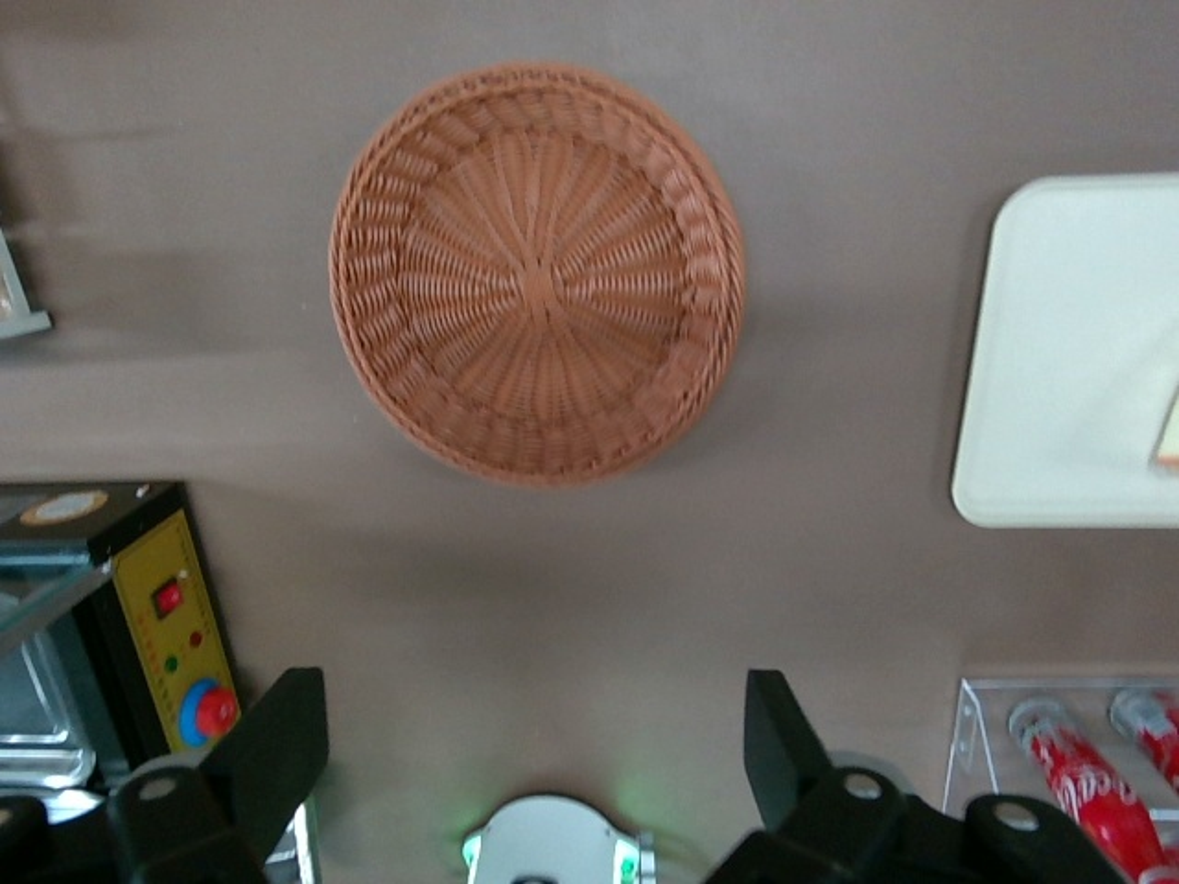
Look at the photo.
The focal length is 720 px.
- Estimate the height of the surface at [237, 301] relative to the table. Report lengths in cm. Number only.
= 0.0
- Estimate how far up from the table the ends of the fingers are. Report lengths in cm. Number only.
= 42.1
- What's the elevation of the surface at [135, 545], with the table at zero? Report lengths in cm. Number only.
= 8.0
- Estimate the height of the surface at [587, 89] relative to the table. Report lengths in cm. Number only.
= 5.0
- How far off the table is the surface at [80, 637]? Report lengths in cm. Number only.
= 13.9
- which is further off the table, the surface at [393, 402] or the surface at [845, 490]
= surface at [393, 402]
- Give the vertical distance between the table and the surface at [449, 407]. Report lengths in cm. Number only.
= 1.9
